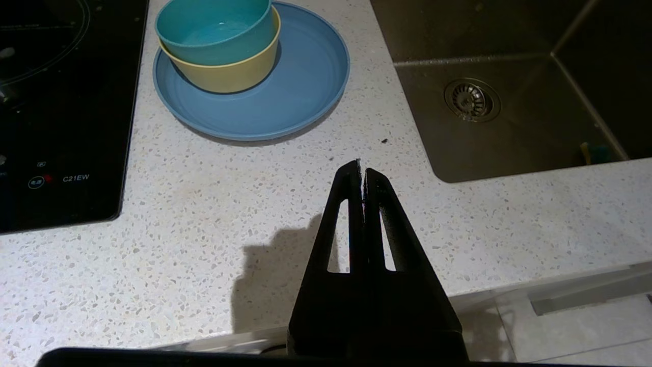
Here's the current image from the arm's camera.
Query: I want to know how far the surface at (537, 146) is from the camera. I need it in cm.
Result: 64.2
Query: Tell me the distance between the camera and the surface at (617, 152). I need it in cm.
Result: 62.6
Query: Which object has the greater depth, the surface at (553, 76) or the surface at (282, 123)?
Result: surface at (553, 76)
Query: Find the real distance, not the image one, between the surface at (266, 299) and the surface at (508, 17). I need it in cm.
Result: 70.9
